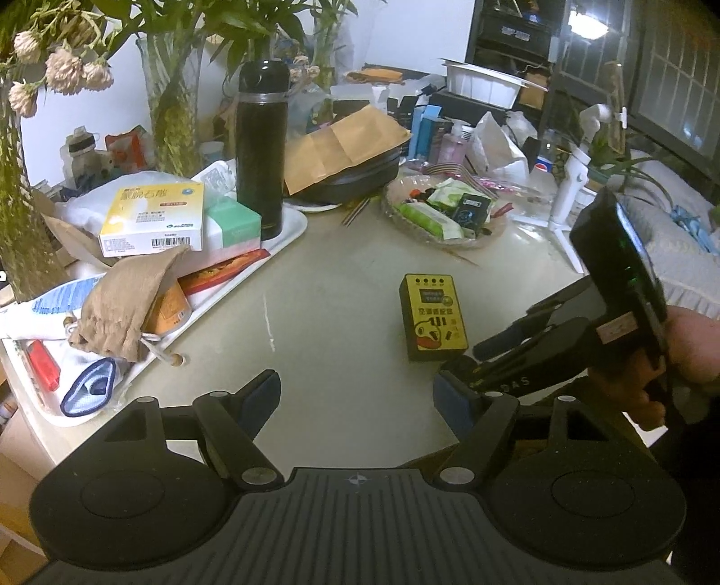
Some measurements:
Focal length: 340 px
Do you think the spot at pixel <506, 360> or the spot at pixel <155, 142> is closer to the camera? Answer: Of the spot at pixel <506, 360> and the spot at pixel <155, 142>, the one in front from the camera's view is the spot at pixel <506, 360>.
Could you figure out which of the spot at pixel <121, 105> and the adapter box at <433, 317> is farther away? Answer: In this photo, of the spot at pixel <121, 105> and the adapter box at <433, 317>, the more distant one is the spot at pixel <121, 105>.
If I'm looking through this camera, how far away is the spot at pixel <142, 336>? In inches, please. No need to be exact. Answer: The spot at pixel <142, 336> is at a depth of 9 inches.
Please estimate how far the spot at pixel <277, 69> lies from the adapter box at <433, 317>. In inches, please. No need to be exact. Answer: The straight-line distance between the spot at pixel <277, 69> and the adapter box at <433, 317> is 13 inches.
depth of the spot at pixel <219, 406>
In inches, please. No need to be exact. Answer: In this image, the depth of the spot at pixel <219, 406> is roughly 4 inches.
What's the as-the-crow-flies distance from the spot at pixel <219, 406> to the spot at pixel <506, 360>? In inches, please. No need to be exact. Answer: As the crow flies, the spot at pixel <219, 406> to the spot at pixel <506, 360> is 7 inches.
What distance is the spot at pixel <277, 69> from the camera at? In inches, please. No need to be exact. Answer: The spot at pixel <277, 69> has a depth from the camera of 12 inches.
